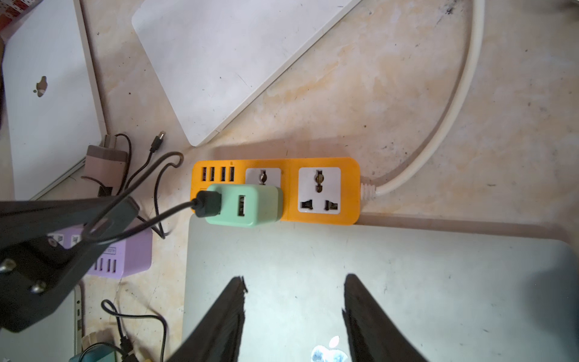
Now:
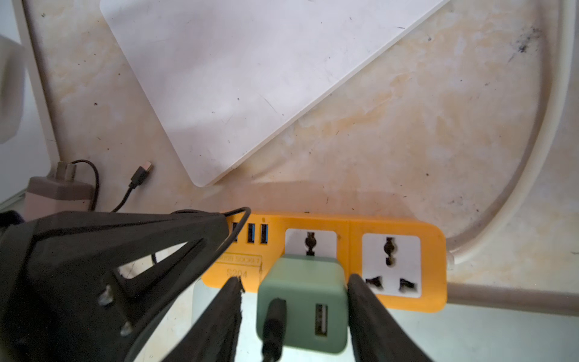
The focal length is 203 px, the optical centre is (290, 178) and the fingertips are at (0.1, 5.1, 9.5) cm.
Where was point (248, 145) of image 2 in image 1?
[227, 112]
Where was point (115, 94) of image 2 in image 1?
[142, 85]
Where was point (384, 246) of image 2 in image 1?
[315, 177]
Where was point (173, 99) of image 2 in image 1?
[178, 83]
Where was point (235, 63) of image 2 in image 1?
[219, 51]
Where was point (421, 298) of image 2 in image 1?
[340, 214]
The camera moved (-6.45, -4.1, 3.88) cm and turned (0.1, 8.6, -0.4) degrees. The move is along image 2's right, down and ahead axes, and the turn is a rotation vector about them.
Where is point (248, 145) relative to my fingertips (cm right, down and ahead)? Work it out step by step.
In image 1: (227, 112)
Lens distortion: small
With the camera's turn undone = (227, 112) rotated by (-0.1, -8.6, 0.4) degrees = (192, 108)
Parallax in x = 192 - 248 = -56 px
Pixels from centre = 192 - 290 = -98 px
Depth = (focal length * move right - pixels from centre * move ahead) / parallax = (203 * (-6.45) - (-98) * 3.88) / (-56) = (-1309.35 - (-380.24)) / (-56) = -929.11 / (-56) = 16.6 cm
Right of the camera: about -3.5 cm
Down from the camera: about -2.5 cm
From the fingertips = (right, down, depth) - fingertips = (-3.5, -2.5, 16.6) - (0.1, 5.1, 9.5) = (-3.6, -7.6, 7.1) cm
Between the fingers? no
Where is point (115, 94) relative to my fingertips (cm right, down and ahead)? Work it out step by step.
In image 1: (142, 85)
Lens distortion: small
With the camera's turn undone = (142, 85) rotated by (-0.1, -8.6, 0.4) degrees = (90, 72)
Parallax in x = 90 - 115 = -25 px
Pixels from centre = 90 - 290 = -200 px
Depth = (focal length * move right - pixels from centre * move ahead) / parallax = (203 * (-6.45) - (-200) * 3.88) / (-25) = (-1309.35 - (-776)) / (-25) = -533.35 / (-25) = 21.3 cm
Right of the camera: about -18.5 cm
Down from the camera: about -8.2 cm
From the fingertips = (right, down, depth) - fingertips = (-18.5, -8.2, 21.3) - (0.1, 5.1, 9.5) = (-18.6, -13.3, 11.8) cm
Between the fingers? no
